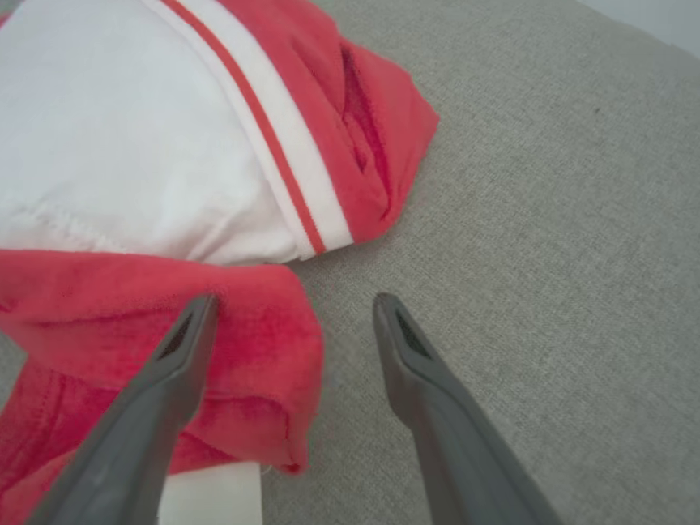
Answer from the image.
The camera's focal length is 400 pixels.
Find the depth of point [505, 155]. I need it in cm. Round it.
19cm or so.
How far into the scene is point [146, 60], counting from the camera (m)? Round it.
I'd say 0.12m.
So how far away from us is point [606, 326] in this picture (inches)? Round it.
Around 6in.
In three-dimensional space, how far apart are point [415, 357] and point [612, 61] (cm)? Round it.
My estimate is 24cm.
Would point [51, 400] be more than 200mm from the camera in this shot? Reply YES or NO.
NO
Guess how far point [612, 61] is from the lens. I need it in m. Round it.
I'd say 0.24m.
